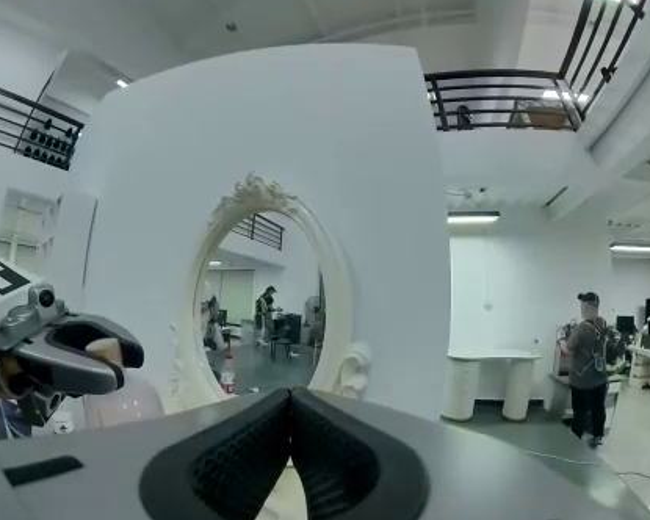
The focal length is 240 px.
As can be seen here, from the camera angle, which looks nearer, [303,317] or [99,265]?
[303,317]

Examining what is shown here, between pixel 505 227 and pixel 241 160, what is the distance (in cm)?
324.1

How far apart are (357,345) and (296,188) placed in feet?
1.362

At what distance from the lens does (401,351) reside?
1.541 ft

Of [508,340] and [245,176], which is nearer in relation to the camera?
[245,176]

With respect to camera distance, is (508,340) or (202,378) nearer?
(202,378)

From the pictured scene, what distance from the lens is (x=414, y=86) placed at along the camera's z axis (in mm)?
564

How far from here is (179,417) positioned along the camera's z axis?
6.3 cm

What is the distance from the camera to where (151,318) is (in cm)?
72.8

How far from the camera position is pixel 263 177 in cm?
65.2

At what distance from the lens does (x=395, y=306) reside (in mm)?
489

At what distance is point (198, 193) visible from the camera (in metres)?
0.743

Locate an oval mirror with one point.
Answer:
(271, 288)

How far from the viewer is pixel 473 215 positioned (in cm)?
247.7

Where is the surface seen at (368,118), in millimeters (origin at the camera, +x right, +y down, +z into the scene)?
(122, -372, 580)

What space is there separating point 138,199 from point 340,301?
1.070 metres

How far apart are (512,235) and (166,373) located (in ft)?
11.795

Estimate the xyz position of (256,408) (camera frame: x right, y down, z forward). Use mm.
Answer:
(-26, 58, 80)
